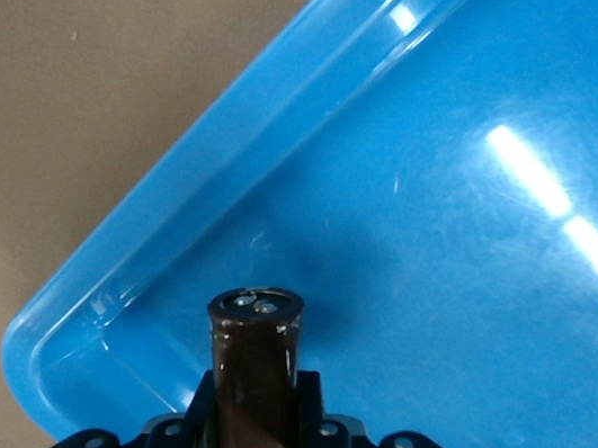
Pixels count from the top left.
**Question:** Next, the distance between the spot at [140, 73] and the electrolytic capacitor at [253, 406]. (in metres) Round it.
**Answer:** 0.11 meters

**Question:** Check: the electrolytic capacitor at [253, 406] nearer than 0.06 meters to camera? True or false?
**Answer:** false

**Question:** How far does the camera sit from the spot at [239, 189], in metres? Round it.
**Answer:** 0.15 meters

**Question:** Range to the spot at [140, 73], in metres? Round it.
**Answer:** 0.14 meters

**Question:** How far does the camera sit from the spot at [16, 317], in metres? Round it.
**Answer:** 0.14 meters

